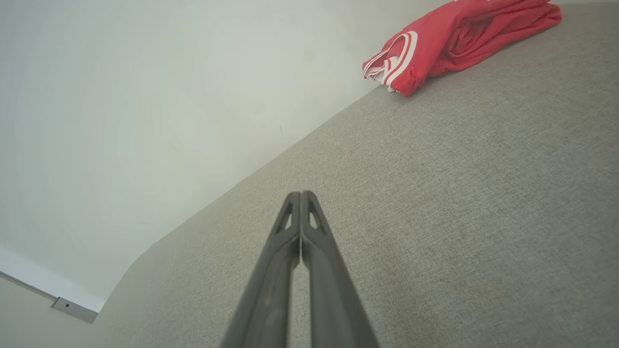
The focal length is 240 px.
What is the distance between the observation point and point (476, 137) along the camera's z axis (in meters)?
0.21

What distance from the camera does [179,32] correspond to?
0.51 m

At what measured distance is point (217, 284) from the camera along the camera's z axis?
0.28 meters

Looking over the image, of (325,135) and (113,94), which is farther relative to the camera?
(113,94)

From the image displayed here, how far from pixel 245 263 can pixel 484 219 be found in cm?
23.6

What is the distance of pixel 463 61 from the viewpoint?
28.4 centimetres

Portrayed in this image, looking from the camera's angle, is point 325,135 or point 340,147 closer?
point 340,147

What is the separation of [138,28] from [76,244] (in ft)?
2.67

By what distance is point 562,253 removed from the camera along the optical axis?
12.6 cm

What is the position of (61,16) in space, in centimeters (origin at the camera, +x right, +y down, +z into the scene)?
(-53.8, -38.6, 47.9)

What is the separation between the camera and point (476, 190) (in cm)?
17.5

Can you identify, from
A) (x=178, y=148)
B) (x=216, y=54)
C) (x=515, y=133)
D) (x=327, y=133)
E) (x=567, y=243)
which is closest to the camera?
(x=567, y=243)

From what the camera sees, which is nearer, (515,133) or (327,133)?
(515,133)

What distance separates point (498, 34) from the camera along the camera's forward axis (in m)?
0.27

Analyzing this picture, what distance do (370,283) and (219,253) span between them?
225 millimetres

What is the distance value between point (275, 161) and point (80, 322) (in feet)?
4.10

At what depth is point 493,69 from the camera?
25.4cm

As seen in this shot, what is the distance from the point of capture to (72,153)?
0.66 metres

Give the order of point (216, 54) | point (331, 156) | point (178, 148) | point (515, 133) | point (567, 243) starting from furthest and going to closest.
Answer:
1. point (178, 148)
2. point (216, 54)
3. point (331, 156)
4. point (515, 133)
5. point (567, 243)

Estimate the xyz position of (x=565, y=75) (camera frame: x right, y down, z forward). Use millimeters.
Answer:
(228, -103, 194)

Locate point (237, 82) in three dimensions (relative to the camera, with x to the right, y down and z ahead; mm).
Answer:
(-171, -267, 571)

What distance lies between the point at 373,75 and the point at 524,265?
1.216 feet

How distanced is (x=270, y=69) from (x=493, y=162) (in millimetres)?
519
